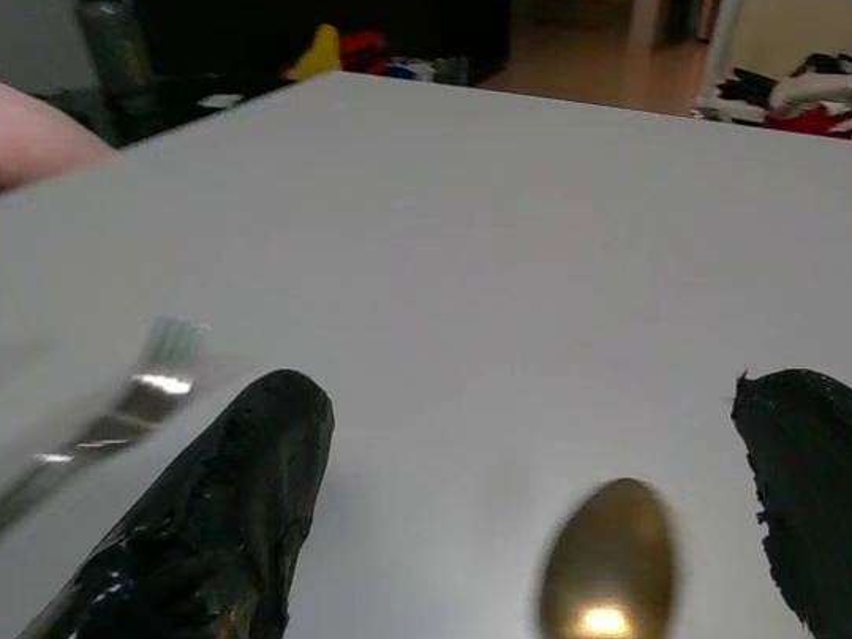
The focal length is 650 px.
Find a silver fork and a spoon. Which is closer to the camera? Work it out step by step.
Silver fork: at (160, 385), depth ≈ 24.9 cm
Spoon: at (609, 574), depth ≈ 17.1 cm
Depths: 17.1 < 24.9
Closer: spoon
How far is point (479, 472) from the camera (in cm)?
22.1
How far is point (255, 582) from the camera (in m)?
0.070
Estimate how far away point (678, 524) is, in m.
0.205
